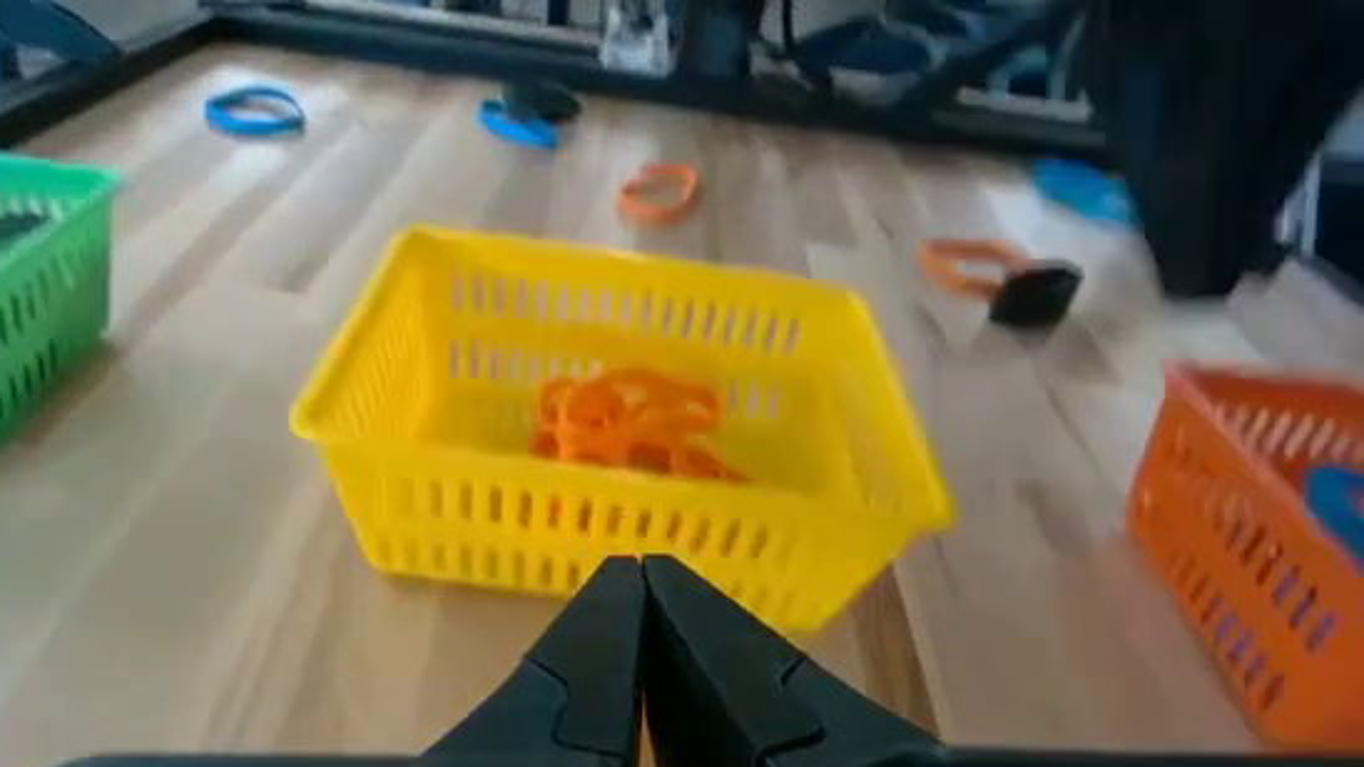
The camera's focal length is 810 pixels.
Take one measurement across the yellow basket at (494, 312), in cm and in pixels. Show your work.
Physical size: about 15.1 cm
Edges: (309, 383), (939, 474)
Size in pixels = sqrt((939 - 309)^2 + (474 - 383)^2) = 637 px
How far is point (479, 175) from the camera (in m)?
0.45
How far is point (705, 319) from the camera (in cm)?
26.7
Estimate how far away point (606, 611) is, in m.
0.09
